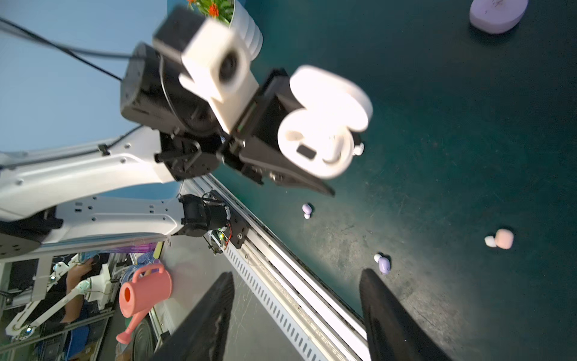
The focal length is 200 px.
**Question:** Report the depth value at the surface at (116, 142). Tell me briefly.
**Answer:** Estimated at 0.254 meters.

**Question:** How far away from the viewer does the surface at (223, 54) sit? Tell me briefly.
**Answer:** Roughly 0.109 meters.

**Question:** how far away is the surface at (478, 289) from the camera in this shot
Tell me briefly.
**Answer:** I'd say 0.256 meters.

**Question:** Which one is farther, camera-wise: the surface at (520, 309) or the surface at (78, 208)? Tell me briefly.
**Answer:** I think the surface at (78, 208).

**Question:** Which is the far one, the surface at (419, 254) or the surface at (187, 159)? Tell me briefly.
**Answer:** The surface at (419, 254) is more distant.

**Question:** Can you estimate how far the surface at (520, 309) is from the surface at (187, 159)? Tell me briefly.
**Answer:** Estimated: 0.429 meters.

